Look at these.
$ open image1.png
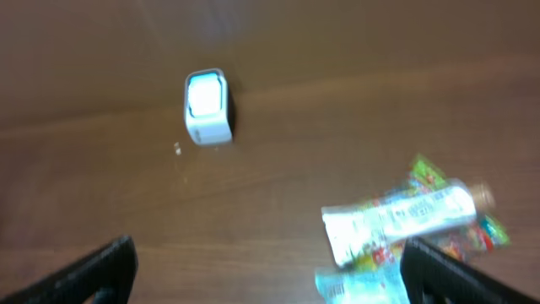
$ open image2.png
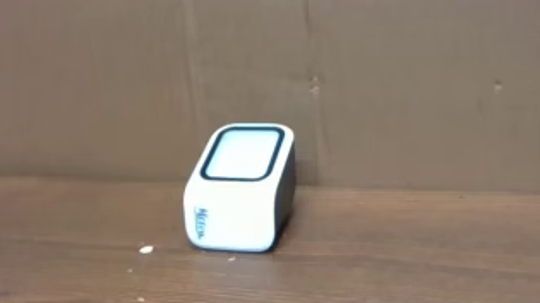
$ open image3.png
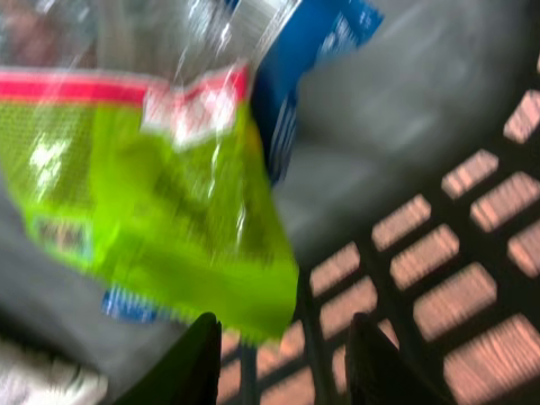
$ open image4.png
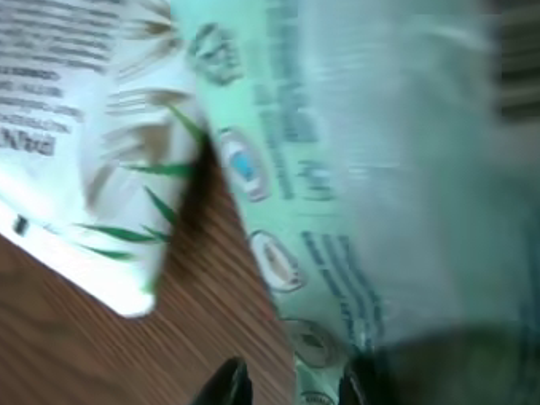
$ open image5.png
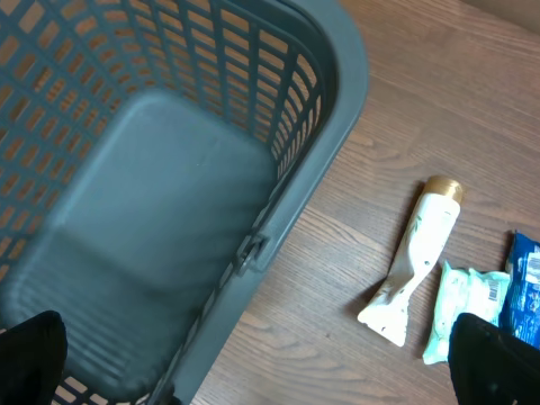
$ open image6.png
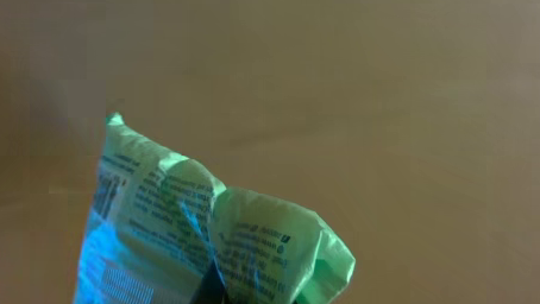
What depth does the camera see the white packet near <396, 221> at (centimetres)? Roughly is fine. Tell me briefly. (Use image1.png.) It's roughly 36 centimeters from the lens.
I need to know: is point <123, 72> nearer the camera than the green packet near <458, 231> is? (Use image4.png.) no
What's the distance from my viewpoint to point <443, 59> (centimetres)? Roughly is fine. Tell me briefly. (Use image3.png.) About 15 centimeters.
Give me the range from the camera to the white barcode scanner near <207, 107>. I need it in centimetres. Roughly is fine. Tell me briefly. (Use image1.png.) The camera is 56 centimeters from the white barcode scanner near <207, 107>.
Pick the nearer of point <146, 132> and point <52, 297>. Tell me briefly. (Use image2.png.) Looks like point <52, 297>.
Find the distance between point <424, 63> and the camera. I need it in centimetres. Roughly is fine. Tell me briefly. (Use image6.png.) 22 centimeters from the camera.
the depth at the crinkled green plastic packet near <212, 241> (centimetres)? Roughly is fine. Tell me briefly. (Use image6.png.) It's roughly 8 centimeters from the lens.
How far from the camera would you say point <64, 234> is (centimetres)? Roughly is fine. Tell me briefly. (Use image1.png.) The depth is 53 centimeters.
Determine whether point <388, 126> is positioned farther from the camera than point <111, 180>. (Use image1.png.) no
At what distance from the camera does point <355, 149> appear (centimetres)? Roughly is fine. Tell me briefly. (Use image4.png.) Roughly 7 centimeters.
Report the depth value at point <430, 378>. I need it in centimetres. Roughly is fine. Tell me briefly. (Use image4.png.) Point <430, 378> sits about 8 centimeters away.
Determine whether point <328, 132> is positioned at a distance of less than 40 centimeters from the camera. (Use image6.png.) yes
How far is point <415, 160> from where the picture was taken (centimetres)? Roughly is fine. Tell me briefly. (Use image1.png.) Estimated at 45 centimeters.
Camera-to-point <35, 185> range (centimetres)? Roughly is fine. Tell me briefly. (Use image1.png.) 65 centimeters.
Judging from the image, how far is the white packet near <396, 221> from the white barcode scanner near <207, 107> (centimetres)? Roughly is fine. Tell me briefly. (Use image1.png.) Approximately 40 centimeters.
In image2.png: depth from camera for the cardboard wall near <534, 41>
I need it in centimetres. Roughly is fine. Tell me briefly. 55 centimeters, roughly.
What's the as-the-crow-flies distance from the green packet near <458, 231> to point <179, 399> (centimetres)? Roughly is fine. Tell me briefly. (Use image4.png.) Somewhere around 11 centimeters.
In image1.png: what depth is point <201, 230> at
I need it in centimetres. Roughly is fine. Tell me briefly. About 47 centimeters.
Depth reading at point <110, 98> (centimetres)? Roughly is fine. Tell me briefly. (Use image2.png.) It's about 72 centimeters away.
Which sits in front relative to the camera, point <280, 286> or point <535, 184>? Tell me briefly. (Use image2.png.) The closer one is point <280, 286>.
